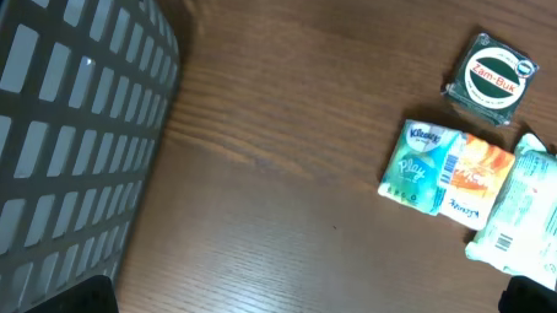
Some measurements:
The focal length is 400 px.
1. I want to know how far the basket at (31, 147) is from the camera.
7.5 in
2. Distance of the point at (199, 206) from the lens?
15.3 in
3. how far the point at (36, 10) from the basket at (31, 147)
2.5 in
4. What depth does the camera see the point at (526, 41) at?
14.5 in
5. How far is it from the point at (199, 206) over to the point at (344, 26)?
8.8 in
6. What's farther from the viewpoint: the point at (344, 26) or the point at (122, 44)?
the point at (344, 26)
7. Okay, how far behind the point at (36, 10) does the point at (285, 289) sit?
8.4 in
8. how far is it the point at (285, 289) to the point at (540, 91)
12.2 in
